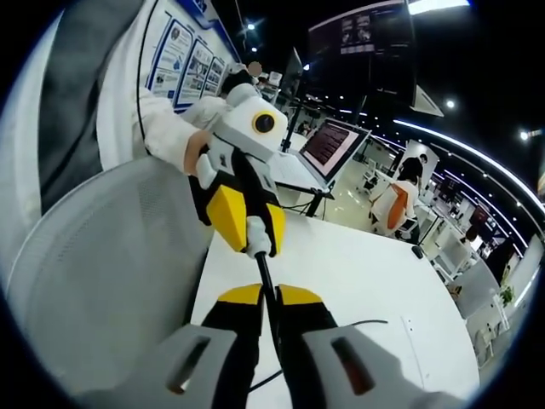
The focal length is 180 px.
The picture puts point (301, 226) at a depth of 62.8 centimeters.
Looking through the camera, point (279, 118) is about 18.2 centimeters away.
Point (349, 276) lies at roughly 47.7 centimeters from the camera.
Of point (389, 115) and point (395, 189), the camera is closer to point (395, 189).
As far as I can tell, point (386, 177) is 343.3 centimeters from the camera.
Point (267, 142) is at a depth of 19.1 centimeters.
